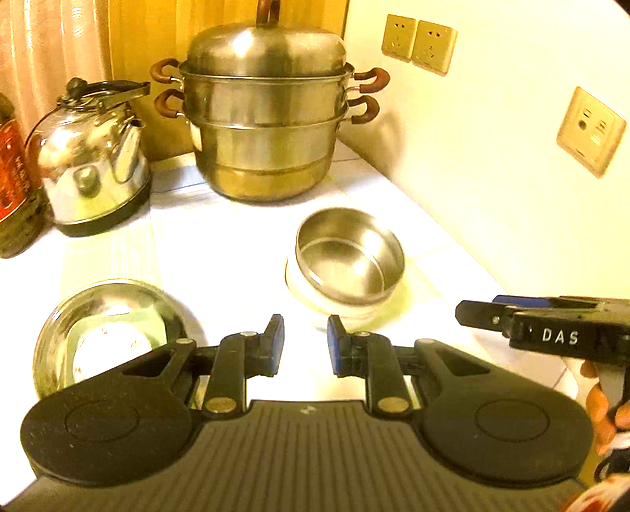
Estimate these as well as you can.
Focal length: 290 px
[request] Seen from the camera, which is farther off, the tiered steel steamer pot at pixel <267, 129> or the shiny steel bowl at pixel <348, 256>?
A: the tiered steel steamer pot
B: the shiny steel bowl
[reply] A
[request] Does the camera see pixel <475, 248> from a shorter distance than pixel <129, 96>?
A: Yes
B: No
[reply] B
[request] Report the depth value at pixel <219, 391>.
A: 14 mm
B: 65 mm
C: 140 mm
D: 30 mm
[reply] B
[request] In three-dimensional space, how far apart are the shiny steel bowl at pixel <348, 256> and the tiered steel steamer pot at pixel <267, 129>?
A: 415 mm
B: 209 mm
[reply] B
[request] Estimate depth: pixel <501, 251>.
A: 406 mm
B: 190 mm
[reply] A
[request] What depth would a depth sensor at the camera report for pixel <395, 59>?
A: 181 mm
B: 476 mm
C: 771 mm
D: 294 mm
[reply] B
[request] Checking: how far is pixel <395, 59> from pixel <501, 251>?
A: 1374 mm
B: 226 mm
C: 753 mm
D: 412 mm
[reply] D
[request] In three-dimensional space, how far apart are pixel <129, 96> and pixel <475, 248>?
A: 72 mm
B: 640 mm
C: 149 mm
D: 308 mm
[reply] B
